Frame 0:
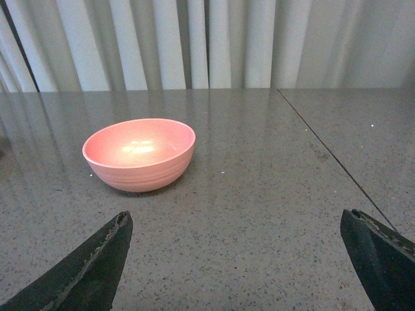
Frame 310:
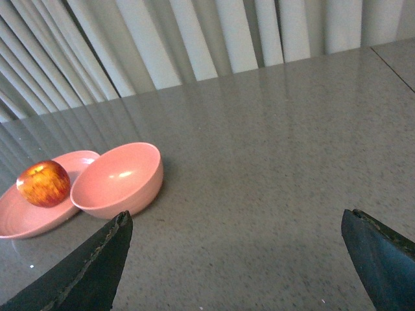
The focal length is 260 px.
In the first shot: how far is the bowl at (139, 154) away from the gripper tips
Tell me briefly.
roughly 296 millimetres

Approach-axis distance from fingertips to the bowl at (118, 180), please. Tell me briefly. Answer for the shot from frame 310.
Estimated 268 millimetres.

